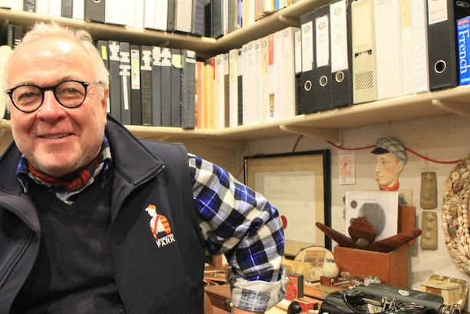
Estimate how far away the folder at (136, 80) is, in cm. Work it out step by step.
Endpoints: (134, 44), (136, 125)
Real span: about 33.0 cm
Span in pixels = sqrt((136 - 134)^2 + (125 - 44)^2) = 81 px
Focal length: about 470 px
Distance from the camera = focal length * real span / span in pixels = 470 * 33.0 / 81 = 191.5 cm
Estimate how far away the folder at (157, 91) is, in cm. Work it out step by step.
Endpoints: (157, 46), (157, 126)
Real span: about 33.6 cm
Span in pixels = 126 - 46 = 80 px
Distance from the camera = focal length * real span / span in pixels = 470 * 33.6 / 80 = 197.4 cm
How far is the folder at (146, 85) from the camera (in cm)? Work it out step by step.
Endpoints: (146, 46), (146, 125)
Real span: about 33.0 cm
Span in pixels = 125 - 46 = 79 px
Distance from the camera = focal length * real span / span in pixels = 470 * 33.0 / 79 = 196.3 cm
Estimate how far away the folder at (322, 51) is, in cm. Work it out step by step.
Endpoints: (320, 7), (324, 110)
Real span: about 34.4 cm
Span in pixels = sqrt((324 - 320)^2 + (110 - 7)^2) = 103 px
Distance from the camera = focal length * real span / span in pixels = 470 * 34.4 / 103 = 157.0 cm
